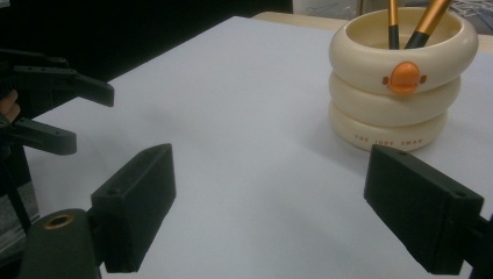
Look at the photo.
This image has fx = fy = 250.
In the real world, how wide is the small orange duck bill? [inches] Answer: Approximately 0.7 in
Find the distance between the small orange duck bill and the camera. [inches] Answer: Approximately 6.7 in
What's the range from the camera to the holder? [inches] Answer: Approximately 6.9 in
How far back from the lens is the brush handles? [inches] Answer: Approximately 7.8 in
how far away is the holder at (394, 87) from the small orange duck bill at (404, 76)
[inches] Answer: Approximately 0.4 in
